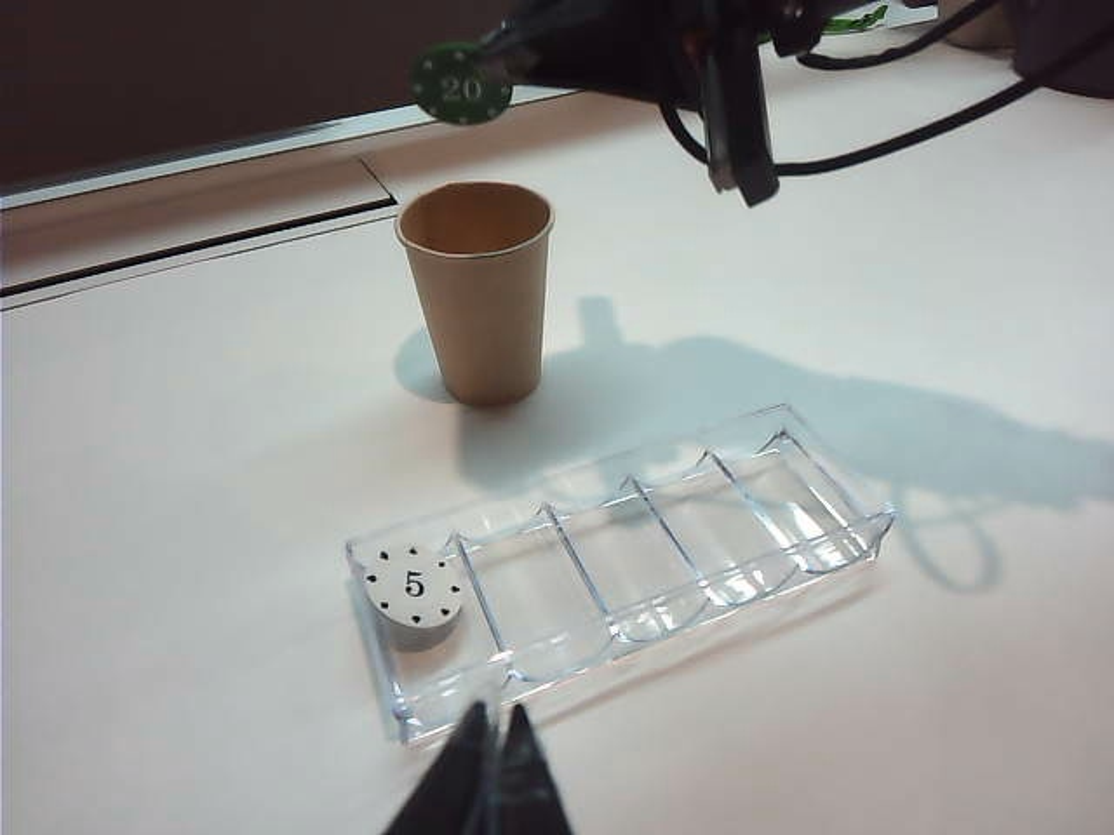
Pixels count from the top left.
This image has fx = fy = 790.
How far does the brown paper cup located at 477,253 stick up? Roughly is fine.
In this pose, the height of the brown paper cup located at 477,253 is 0.09 m.

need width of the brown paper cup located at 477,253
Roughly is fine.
To fit around the brown paper cup located at 477,253, the fingers should spread 0.06 m.

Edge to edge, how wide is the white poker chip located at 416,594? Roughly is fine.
The white poker chip located at 416,594 is approximately 0.04 m in width.

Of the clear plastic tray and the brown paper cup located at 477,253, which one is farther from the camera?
Depth comparison of the brown paper cup located at 477,253 and the clear plastic tray: the farther is the brown paper cup.

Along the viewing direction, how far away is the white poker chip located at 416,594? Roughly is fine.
The distance between the lens and the white poker chip located at 416,594 is 0.31 m.

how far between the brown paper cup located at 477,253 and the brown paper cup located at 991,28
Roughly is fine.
The real-world distance between the brown paper cup located at 477,253 and the brown paper cup located at 991,28 is approximately 0.70 m.

